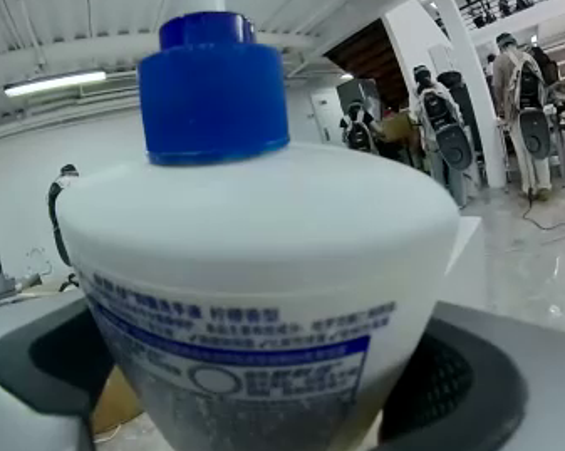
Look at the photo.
pixel (108, 72) camera range:
2.53 m
direct distance pixel (42, 156)–pixel (66, 113):
0.81 m
pixel (66, 113) camera distance:
2.55 m
closer one (pixel (113, 109), pixel (42, 156)):
pixel (42, 156)
distance camera to pixel (14, 148):
2.41 m
depth at pixel (29, 79):
1.74 m
pixel (22, 139) range from camera:
2.48 m
